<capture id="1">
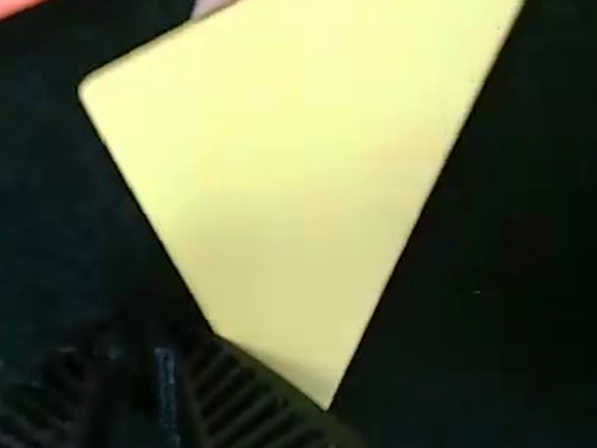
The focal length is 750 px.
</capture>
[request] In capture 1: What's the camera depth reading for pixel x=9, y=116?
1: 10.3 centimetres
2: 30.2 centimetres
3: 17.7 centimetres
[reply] 1
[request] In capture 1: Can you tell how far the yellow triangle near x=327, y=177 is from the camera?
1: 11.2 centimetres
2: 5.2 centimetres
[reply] 1
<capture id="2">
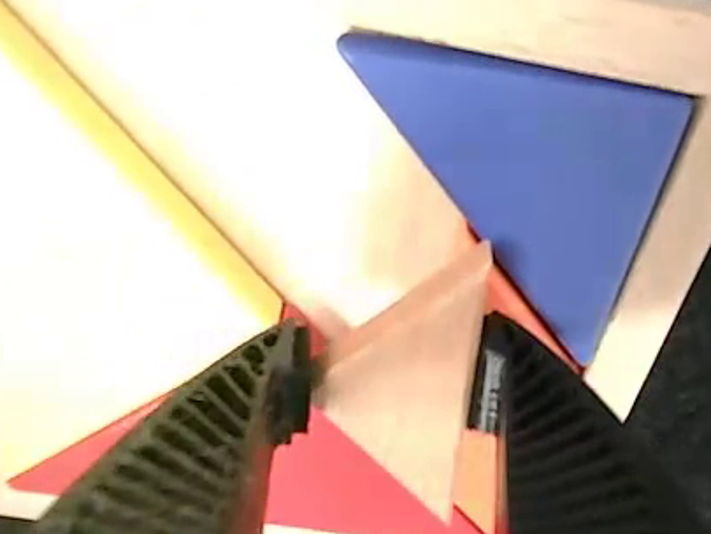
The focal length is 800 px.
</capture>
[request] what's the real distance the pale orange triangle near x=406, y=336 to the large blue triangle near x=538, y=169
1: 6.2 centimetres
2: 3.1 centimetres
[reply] 2
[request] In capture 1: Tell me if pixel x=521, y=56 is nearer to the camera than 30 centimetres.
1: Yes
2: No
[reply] 1
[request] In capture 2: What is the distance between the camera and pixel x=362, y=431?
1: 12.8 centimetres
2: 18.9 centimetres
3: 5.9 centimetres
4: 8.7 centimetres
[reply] 1
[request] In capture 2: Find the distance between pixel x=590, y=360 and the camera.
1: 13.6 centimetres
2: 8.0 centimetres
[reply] 1
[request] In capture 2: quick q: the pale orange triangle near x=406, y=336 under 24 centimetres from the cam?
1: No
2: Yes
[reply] 2
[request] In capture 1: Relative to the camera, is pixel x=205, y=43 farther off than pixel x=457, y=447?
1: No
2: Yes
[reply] 1
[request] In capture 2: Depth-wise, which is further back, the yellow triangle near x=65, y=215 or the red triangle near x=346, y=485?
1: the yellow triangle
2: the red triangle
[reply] 2
